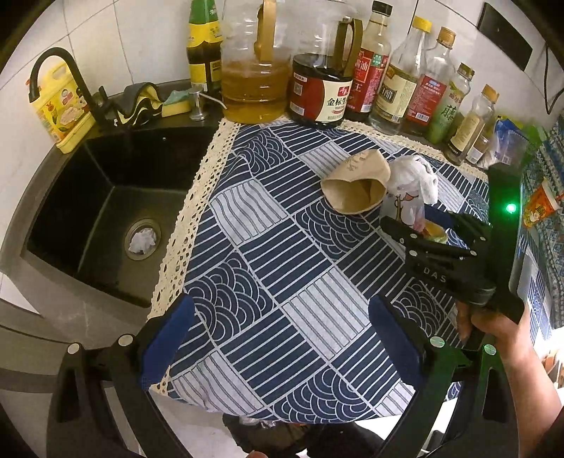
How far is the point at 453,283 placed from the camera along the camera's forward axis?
0.127m

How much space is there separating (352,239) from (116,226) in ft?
1.801

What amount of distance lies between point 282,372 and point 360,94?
1.384ft

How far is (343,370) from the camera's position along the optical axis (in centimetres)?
17.9

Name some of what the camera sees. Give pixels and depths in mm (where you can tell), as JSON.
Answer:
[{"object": "black sink", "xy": [106, 197], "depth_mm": 467}, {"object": "blue patterned tablecloth", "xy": [282, 254], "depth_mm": 233}, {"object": "clear plastic wrapper", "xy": [405, 211]}, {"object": "brown paper bag", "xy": [356, 183]}, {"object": "crumpled white paper towel", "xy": [416, 176]}]

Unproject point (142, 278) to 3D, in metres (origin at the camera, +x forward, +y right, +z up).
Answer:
(0.399, -0.307, -0.093)

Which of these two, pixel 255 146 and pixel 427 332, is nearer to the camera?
pixel 427 332

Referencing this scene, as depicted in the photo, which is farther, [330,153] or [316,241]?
[330,153]

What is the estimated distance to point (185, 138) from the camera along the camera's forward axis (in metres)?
0.356

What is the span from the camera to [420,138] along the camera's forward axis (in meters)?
0.365

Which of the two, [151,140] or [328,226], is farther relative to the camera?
[151,140]

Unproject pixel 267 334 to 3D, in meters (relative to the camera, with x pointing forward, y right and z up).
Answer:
(0.194, -0.015, -0.095)

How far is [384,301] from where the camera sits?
0.098 meters

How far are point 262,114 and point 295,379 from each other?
1.229 feet

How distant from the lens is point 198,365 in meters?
0.169

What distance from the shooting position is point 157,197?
1.574ft

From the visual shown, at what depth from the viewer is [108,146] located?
359 mm

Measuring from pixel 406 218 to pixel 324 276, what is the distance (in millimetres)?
109
